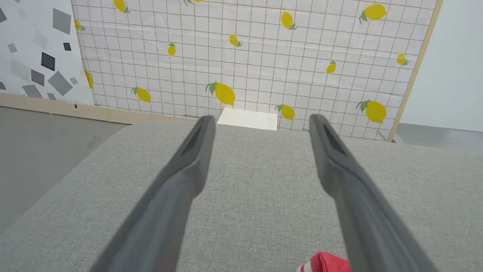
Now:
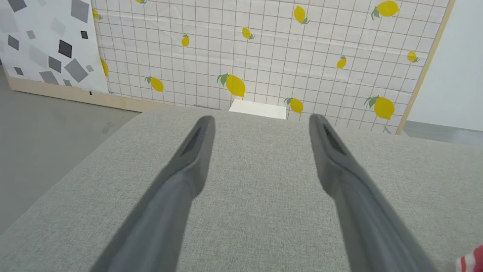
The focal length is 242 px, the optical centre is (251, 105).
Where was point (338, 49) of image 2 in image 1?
[328, 54]
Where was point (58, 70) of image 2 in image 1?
[41, 83]
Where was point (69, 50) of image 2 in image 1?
[52, 62]
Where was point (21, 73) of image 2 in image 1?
[3, 87]
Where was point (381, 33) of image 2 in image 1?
[370, 37]
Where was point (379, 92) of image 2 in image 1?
[371, 96]
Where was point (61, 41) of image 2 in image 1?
[43, 53]
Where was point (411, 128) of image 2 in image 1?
[404, 130]
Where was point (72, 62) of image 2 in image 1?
[56, 75]
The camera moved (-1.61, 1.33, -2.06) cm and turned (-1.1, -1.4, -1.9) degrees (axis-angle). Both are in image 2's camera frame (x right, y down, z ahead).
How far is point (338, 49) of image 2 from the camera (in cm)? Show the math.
Match in image 1: (328, 54)
Lens distortion: small
Without the rotation = (328, 54) rotated by (1.1, 1.4, 1.9) degrees = (337, 51)
Parallax in y = 51 - 49 = 2 px, too small to triangulate
Depth by eye ~ 86.3 cm
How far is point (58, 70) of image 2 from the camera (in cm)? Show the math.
Match in image 1: (41, 83)
Lens distortion: too large to triangulate
Depth by eye ~ 107.0 cm
